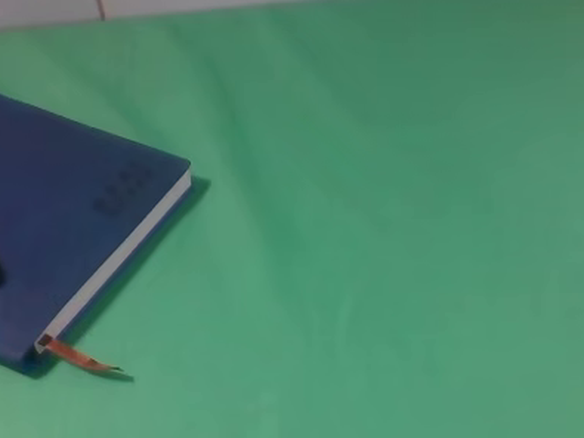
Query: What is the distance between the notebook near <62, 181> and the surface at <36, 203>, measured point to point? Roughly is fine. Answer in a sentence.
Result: The distance from the notebook near <62, 181> to the surface at <36, 203> is 2 cm.
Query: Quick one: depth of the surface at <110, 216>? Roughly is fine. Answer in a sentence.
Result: Relative to the camera, the surface at <110, 216> sits at a depth of 50 cm.
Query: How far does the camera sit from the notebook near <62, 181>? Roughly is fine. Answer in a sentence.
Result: The camera is separated from the notebook near <62, 181> by 52 cm.
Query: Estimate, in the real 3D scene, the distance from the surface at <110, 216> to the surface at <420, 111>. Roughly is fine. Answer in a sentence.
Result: In the real scene, the surface at <110, 216> and the surface at <420, 111> are separated by 21 cm, point to point.
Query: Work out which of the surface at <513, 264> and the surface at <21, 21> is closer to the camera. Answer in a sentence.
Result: Depth-wise, of the surface at <513, 264> and the surface at <21, 21>, the nearer is the surface at <513, 264>.
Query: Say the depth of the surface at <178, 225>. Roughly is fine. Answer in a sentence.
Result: The image puts the surface at <178, 225> at a depth of 51 cm.
